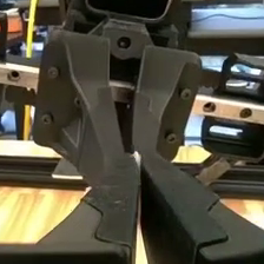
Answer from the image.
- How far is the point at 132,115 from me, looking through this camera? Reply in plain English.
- Seen from the camera, the point at 132,115 lies at a depth of 17.6 centimetres.
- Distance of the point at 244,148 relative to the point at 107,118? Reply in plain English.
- The point at 244,148 lies at a distance from the point at 107,118 of about 10.3 centimetres.
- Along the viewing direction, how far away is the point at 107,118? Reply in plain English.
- Looking through the camera, the point at 107,118 is about 15.7 centimetres away.
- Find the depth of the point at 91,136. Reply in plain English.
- The z-distance from the camera to the point at 91,136 is 15.2 centimetres.
